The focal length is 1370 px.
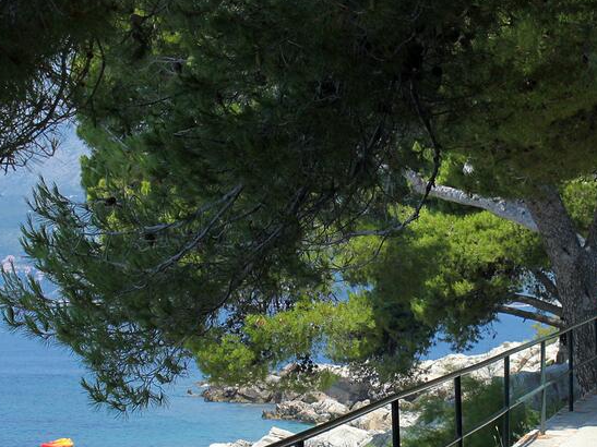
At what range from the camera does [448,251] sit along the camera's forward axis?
88.7 ft

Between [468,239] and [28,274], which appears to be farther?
[468,239]

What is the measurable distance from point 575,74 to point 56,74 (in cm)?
833

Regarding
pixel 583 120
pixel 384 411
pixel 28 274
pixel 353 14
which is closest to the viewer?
pixel 353 14

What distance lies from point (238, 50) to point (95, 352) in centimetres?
314

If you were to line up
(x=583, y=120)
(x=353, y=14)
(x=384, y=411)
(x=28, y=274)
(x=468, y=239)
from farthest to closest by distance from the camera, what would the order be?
(x=384, y=411) > (x=468, y=239) > (x=583, y=120) > (x=28, y=274) > (x=353, y=14)

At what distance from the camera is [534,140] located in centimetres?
1429

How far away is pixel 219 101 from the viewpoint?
7.86 meters

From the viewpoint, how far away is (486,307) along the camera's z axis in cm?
2811

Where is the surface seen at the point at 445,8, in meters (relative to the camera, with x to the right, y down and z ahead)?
(0.78, -1.13, 7.25)

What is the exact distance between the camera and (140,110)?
27.2ft

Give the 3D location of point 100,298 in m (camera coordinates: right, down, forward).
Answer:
(-1.35, 0.51, 9.42)

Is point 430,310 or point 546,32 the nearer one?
point 546,32

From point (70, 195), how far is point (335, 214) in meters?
2.19

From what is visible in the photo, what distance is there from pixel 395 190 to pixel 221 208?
1.35m

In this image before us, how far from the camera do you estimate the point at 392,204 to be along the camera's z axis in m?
10.0

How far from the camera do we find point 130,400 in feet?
33.1

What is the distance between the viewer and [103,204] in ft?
31.3

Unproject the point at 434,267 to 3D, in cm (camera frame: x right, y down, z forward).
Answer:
(268, 87, 2679)

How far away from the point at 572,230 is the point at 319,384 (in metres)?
9.33

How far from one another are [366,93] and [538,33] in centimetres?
445

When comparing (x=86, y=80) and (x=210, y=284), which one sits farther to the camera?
(x=210, y=284)

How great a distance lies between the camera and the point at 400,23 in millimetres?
7153
